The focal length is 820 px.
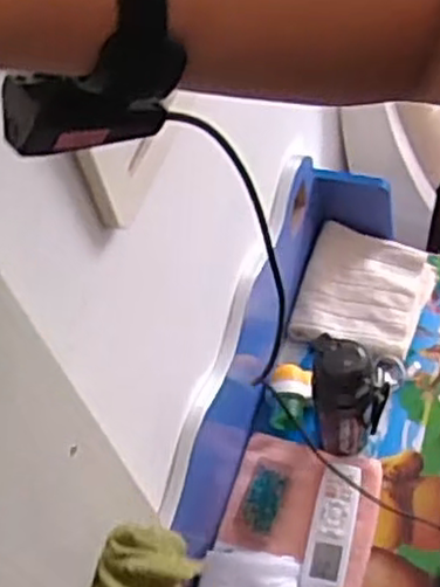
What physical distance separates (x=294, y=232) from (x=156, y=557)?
1.834ft

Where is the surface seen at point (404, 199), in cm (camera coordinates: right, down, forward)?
(31.7, -16.3, 139.3)

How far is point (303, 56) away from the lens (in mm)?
369

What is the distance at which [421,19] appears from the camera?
38.9 cm

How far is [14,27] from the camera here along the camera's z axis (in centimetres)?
30.2

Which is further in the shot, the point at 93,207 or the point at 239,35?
the point at 93,207

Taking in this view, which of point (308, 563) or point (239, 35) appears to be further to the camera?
point (308, 563)

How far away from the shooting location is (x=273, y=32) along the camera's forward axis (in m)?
0.362

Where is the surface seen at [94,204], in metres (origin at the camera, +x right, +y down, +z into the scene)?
(-0.088, -0.063, 0.593)

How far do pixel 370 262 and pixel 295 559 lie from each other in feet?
1.423

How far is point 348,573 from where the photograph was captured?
3.162 feet

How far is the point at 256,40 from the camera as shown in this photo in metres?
0.358

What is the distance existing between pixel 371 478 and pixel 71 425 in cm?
56.1

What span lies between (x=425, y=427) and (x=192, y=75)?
818 mm

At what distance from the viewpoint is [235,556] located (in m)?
0.961

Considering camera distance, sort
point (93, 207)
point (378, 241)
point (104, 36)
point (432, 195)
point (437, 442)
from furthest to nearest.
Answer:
1. point (432, 195)
2. point (378, 241)
3. point (437, 442)
4. point (93, 207)
5. point (104, 36)

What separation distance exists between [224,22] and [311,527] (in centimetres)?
77.2

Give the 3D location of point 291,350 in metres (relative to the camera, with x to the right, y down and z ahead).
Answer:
(0.101, 0.079, 1.144)

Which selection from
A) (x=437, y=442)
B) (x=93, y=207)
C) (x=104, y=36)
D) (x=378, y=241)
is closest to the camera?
(x=104, y=36)

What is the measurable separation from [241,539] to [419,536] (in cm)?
21.5

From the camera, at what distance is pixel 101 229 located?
1.996 ft

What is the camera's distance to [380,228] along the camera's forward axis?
1.195 m

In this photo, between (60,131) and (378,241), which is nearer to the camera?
(60,131)
